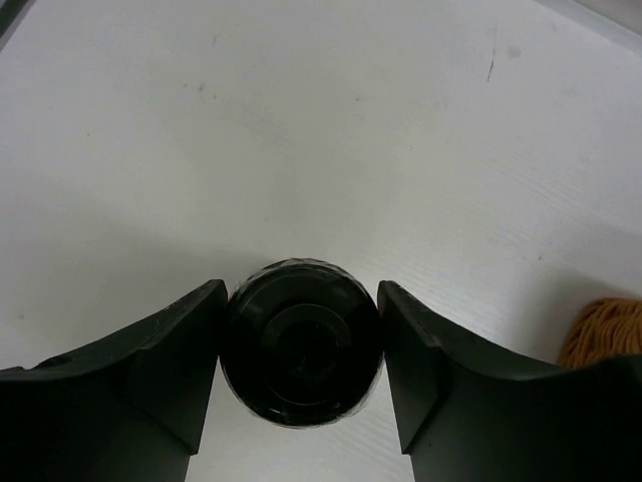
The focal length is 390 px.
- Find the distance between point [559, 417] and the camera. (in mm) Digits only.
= 43
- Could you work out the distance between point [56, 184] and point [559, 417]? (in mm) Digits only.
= 278
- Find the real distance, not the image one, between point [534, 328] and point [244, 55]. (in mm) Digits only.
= 261
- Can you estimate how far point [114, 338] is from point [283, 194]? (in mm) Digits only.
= 170
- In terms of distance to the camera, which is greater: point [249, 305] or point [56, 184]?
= point [56, 184]
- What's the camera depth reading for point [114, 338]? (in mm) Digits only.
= 90
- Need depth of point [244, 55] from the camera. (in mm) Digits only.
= 260
